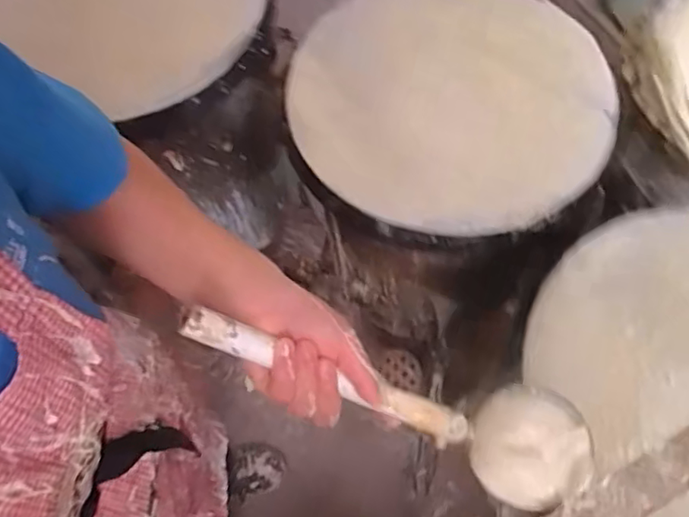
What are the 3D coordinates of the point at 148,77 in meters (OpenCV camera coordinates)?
(-0.307, -0.284, 0.945)

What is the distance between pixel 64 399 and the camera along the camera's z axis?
329 mm

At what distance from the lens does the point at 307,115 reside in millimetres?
724

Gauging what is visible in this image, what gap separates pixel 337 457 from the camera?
51.38 inches

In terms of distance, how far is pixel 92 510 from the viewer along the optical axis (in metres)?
0.453

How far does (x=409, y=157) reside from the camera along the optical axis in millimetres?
678

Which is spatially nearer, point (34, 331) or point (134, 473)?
point (34, 331)

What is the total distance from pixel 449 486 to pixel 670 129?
852 millimetres

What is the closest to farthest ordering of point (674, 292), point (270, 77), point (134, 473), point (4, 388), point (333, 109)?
point (4, 388), point (134, 473), point (674, 292), point (333, 109), point (270, 77)

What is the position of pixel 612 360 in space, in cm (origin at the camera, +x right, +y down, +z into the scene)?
(25.9, 9.9, 57.1)

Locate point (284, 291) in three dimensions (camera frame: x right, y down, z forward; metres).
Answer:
(-0.040, 0.022, 0.402)

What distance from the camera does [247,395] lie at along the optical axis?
1.328 m

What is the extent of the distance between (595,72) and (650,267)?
0.268 meters

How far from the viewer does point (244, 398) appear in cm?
132.6

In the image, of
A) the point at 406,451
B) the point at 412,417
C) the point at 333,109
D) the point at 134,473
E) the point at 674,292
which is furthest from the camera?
the point at 406,451

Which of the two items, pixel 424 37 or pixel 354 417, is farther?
pixel 354 417

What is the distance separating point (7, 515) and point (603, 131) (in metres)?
0.658

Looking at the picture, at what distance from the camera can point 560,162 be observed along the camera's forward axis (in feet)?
2.158

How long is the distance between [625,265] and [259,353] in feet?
1.317

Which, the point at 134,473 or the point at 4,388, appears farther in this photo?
the point at 134,473

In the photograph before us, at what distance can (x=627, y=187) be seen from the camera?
87.3 centimetres

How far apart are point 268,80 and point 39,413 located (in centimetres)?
69.3

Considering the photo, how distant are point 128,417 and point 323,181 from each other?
33.3 centimetres
